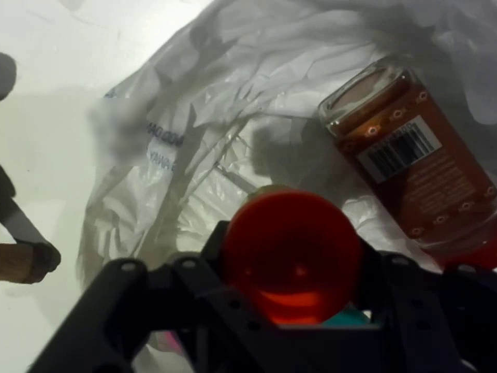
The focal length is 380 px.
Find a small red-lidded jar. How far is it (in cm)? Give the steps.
Pixel: (291, 248)
Endpoints: (240, 209), (349, 304)
Size in pixels = sqrt((349 - 240)**2 + (304 - 209)**2) = 145 px
True size ~ 5.2 cm
Depth = focal length * true size / size in pixels = 380 * 5.2 / 145 = 13.6 cm
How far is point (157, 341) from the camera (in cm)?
24.4
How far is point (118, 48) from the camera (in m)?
0.216
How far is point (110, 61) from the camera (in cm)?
22.0
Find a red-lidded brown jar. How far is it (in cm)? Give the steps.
Pixel: (420, 171)
Endpoints: (352, 79), (494, 267)
Size in pixels = sqrt((494 - 352)**2 + (267 - 79)**2) = 236 px
True size ~ 11.1 cm
Depth = focal length * true size / size in pixels = 380 * 11.1 / 236 = 17.9 cm
